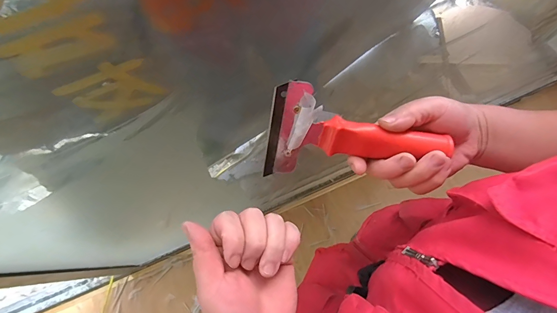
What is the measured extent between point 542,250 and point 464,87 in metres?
1.39

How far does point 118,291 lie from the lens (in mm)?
1195

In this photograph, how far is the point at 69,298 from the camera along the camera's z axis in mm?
1188

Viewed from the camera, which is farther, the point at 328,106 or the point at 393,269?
the point at 328,106

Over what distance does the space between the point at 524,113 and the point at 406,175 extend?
5.52 inches

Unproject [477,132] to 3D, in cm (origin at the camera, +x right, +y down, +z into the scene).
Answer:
(19.2, -2.3, 30.7)

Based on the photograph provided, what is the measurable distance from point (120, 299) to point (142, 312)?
98 millimetres

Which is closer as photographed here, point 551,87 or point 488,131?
point 488,131

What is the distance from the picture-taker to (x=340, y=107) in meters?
1.31

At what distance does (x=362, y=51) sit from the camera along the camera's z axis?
153.0 centimetres

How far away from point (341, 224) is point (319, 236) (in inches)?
4.15

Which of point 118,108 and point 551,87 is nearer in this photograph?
point 118,108

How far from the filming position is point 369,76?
1.32m

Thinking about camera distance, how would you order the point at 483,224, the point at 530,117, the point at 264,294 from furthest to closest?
1. the point at 530,117
2. the point at 264,294
3. the point at 483,224

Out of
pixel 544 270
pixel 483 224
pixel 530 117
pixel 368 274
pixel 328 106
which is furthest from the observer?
pixel 328 106

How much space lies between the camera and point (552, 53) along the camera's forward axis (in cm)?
138.9

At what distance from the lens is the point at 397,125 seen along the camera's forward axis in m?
0.27

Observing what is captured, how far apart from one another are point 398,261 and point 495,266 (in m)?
0.09

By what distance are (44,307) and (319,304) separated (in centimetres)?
123.7

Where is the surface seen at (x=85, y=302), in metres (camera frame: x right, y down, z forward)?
(-0.732, 0.553, 1.207)

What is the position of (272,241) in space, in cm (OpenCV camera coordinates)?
(-0.5, 6.8, 25.2)

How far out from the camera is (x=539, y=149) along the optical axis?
0.960 ft

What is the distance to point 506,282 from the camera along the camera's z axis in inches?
7.26
